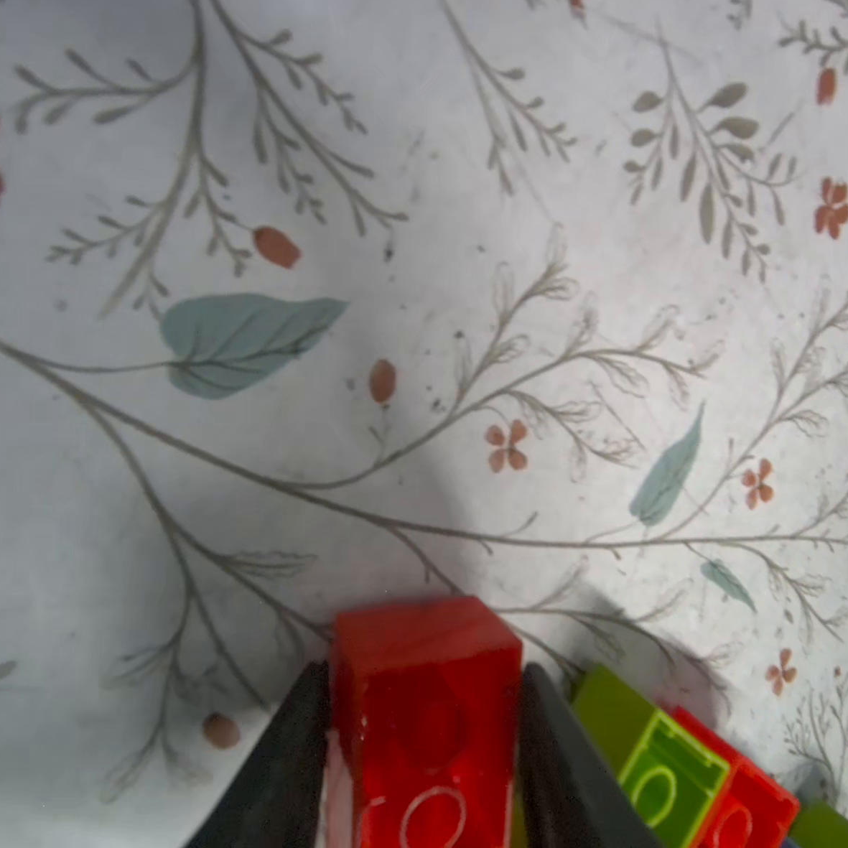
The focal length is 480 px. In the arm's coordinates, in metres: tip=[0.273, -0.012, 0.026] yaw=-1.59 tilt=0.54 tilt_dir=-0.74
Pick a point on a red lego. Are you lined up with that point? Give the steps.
Red lego: pixel (752, 813)
Going straight down, the gripper lands at: (419, 690)
Offset right in the image ≈ 0.090 m
Offset up in the image ≈ -0.048 m
Image right, in the arm's axes = (cos(yaw), sin(yaw)) = (cos(-1.59), sin(-1.59)) = (-0.019, -1.000)
Image up, in the arm's axes = (-sin(yaw), cos(yaw)) = (1.000, -0.019)
Move = offset right · image right + offset up · image up = 0.090 · (-0.019, -1.000) + (-0.048) · (1.000, -0.019) = (-0.050, -0.089) m
Target = tip + move = (0.273, -0.012) + (-0.050, -0.089) = (0.223, -0.101) m
Length of the move = √((-0.050)² + (-0.089)²) = 0.102 m
Lined up (within 0.02 m)? 0.102 ≥ 0.02, so no
